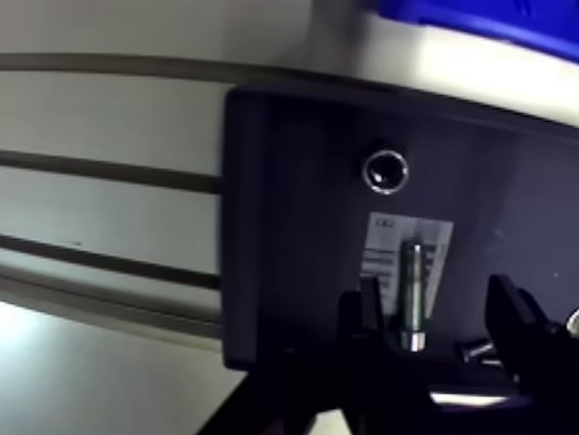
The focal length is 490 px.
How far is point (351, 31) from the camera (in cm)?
17.8
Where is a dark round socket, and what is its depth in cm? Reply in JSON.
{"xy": [386, 166], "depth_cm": 18.9}
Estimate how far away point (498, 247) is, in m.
0.211
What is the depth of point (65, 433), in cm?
28.1
